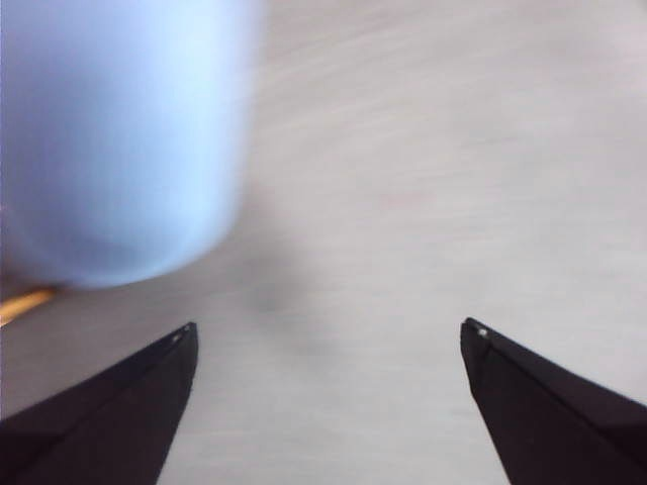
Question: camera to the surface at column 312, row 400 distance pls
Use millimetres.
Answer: 227 millimetres

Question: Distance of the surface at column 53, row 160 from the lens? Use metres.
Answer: 0.154 metres

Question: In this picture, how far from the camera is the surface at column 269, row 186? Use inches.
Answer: 10.1 inches

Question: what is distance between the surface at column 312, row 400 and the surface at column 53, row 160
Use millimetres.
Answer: 153 millimetres

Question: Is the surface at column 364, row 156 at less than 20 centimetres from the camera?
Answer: No

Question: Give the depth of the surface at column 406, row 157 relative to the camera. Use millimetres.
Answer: 303 millimetres

